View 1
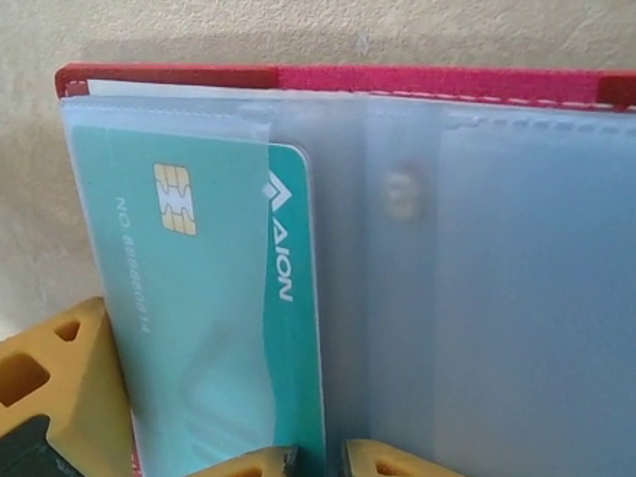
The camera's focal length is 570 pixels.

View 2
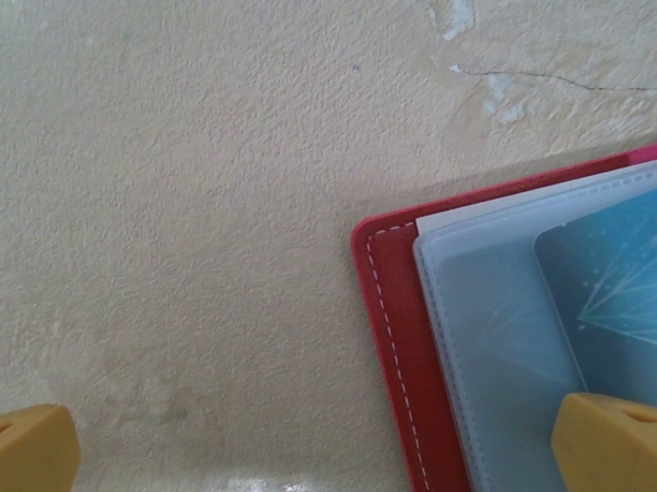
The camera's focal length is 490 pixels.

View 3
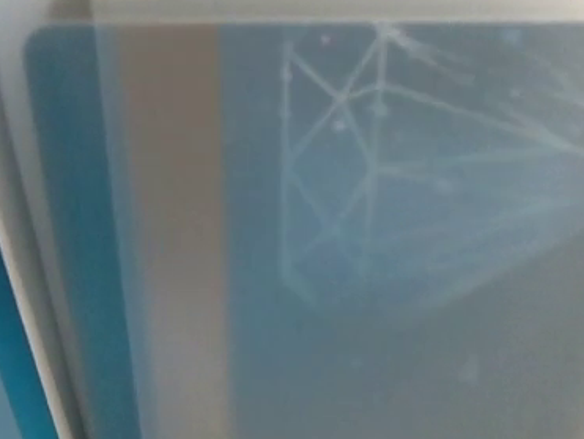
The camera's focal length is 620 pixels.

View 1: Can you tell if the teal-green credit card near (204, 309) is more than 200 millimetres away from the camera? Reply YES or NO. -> NO
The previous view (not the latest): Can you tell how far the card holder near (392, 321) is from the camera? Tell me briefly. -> Roughly 102 millimetres.
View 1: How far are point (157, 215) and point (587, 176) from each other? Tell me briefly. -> That's roughly 65 millimetres.
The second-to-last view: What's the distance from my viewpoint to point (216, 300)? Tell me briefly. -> About 103 millimetres.
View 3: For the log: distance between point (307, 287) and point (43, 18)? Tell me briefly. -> That's roughly 34 millimetres.
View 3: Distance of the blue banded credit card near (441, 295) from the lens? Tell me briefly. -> Approximately 60 millimetres.
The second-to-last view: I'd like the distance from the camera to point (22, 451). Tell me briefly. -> About 79 millimetres from the camera.
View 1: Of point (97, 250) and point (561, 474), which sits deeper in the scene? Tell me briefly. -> Point (97, 250) lies farther out.
